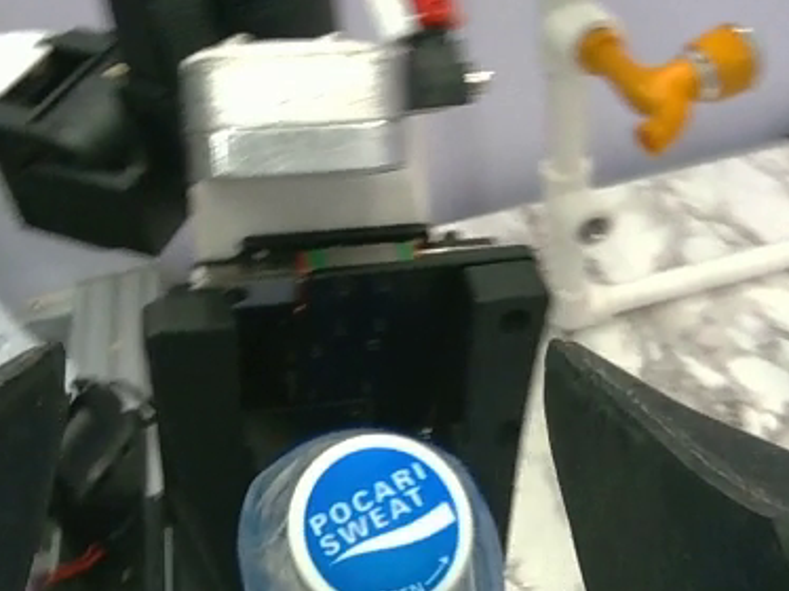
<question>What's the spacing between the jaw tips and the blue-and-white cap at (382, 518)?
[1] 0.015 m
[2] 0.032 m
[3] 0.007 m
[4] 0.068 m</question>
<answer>2</answer>
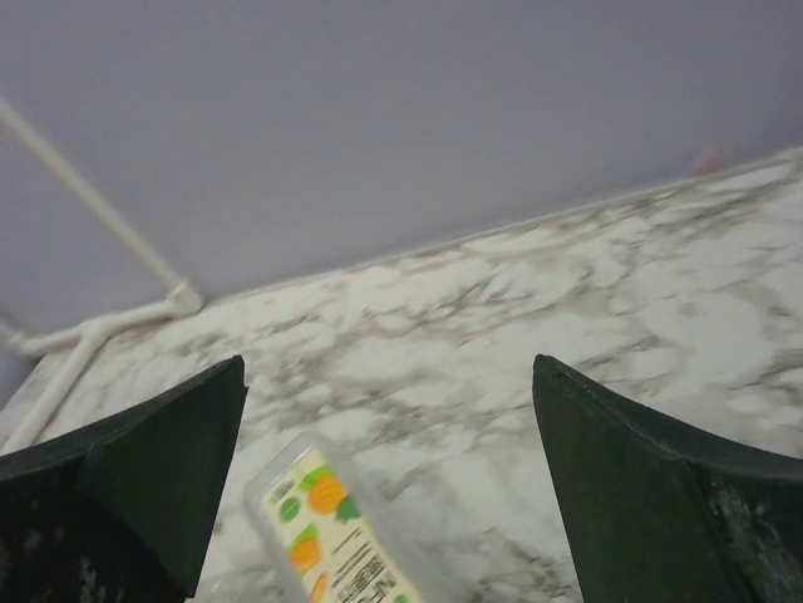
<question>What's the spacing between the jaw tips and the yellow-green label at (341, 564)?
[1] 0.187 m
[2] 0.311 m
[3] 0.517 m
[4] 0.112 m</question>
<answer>1</answer>
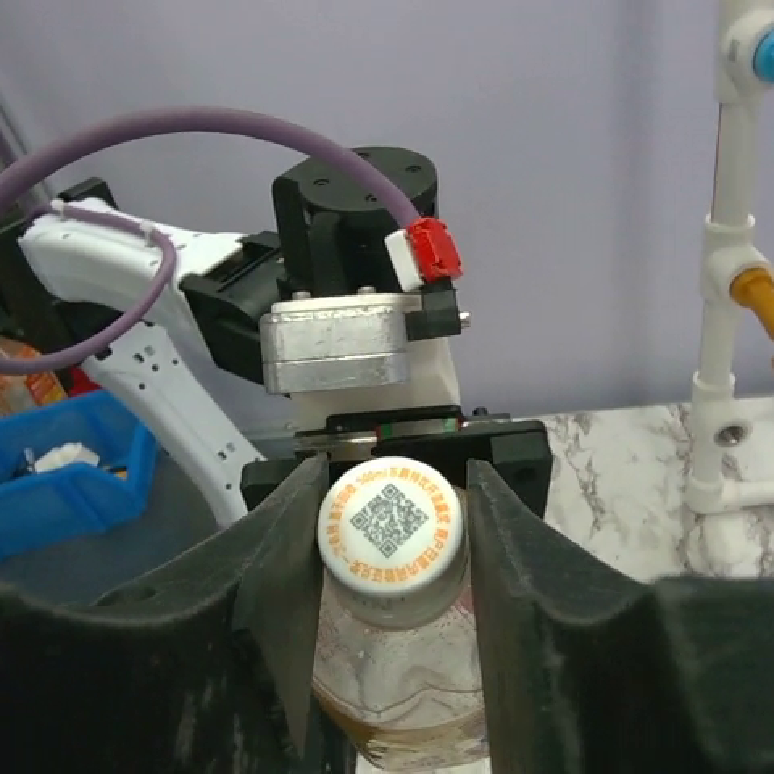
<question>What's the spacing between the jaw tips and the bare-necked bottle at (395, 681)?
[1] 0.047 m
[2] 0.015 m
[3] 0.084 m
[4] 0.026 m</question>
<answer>1</answer>
